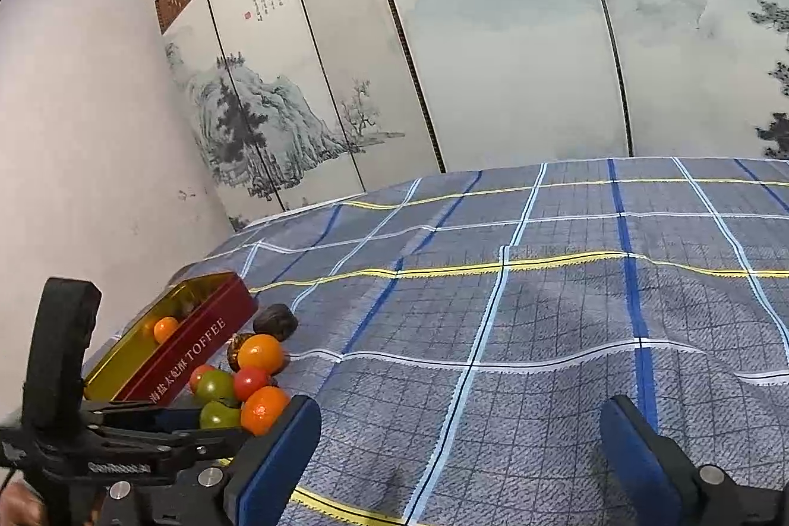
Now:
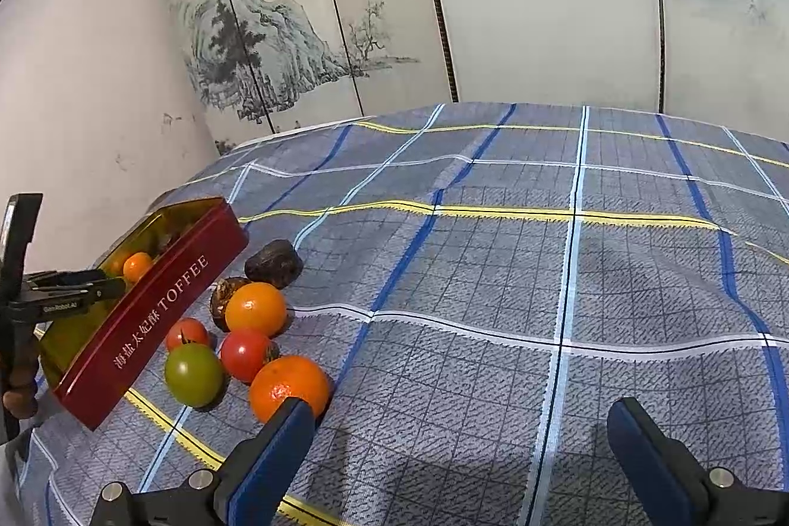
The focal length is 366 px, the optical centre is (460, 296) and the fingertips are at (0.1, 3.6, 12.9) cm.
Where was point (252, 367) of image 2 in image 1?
[255, 393]
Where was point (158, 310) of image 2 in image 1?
[186, 360]
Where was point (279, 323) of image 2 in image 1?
[278, 364]
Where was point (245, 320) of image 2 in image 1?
[251, 360]
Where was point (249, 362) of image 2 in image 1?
[253, 389]
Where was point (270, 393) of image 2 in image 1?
[254, 411]
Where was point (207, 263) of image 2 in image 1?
[225, 324]
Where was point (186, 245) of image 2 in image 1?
[206, 310]
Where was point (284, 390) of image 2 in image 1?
[261, 409]
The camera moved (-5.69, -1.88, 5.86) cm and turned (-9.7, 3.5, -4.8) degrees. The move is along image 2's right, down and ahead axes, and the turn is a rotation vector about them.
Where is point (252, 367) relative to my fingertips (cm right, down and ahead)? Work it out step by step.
Match in image 1: (255, 393)
Lens distortion: too large to triangulate
Estimated depth ≈ 16.6 cm
Right of the camera ≈ -10.8 cm
Down from the camera ≈ 3.7 cm
Offset = (right, down, depth) − fingertips = (-10.8, 3.7, 16.6) − (0.1, 3.6, 12.9) = (-10.9, 0.1, 3.7) cm
Would closing now pinch that exact spot? no
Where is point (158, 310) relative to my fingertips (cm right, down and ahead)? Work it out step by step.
Match in image 1: (186, 360)
Lens distortion: too large to triangulate
Estimated depth ≈ 21.3 cm
Right of the camera ≈ -23.5 cm
Down from the camera ≈ 1.1 cm
Offset = (right, down, depth) − fingertips = (-23.5, 1.1, 21.3) − (0.1, 3.6, 12.9) = (-23.6, -2.5, 8.4) cm
Would closing now pinch that exact spot? no
